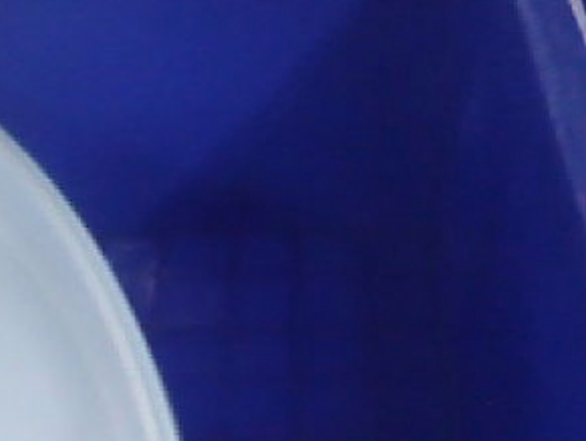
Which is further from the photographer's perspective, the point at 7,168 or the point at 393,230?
the point at 393,230

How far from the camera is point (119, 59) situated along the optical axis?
44.0 centimetres

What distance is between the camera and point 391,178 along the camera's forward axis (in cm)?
47.9

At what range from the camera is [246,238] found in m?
0.497

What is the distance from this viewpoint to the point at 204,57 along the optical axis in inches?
17.32

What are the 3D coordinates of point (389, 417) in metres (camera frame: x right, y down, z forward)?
(0.039, 0.081, 0.413)

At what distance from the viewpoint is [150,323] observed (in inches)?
17.99

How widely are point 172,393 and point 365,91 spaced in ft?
0.517

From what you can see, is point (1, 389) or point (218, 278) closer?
point (1, 389)

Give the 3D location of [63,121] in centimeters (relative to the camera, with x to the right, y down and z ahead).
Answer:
(-10.6, -4.6, 45.8)

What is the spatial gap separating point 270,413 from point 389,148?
0.137 m

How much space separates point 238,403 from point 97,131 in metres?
0.143

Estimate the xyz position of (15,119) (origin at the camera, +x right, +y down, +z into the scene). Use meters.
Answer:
(-0.129, -0.047, 0.458)

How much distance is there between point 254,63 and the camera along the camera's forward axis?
44.2 cm

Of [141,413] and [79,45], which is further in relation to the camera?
[79,45]

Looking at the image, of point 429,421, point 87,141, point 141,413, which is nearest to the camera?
point 141,413

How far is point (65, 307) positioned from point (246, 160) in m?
0.344

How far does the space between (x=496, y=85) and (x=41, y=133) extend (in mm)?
216

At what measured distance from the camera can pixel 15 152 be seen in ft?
0.438

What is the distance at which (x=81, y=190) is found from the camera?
1.576 ft

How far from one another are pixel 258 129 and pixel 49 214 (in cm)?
33.3

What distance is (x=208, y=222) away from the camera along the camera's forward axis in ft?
1.616

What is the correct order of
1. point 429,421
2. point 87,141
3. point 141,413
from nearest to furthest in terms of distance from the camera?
point 141,413, point 429,421, point 87,141
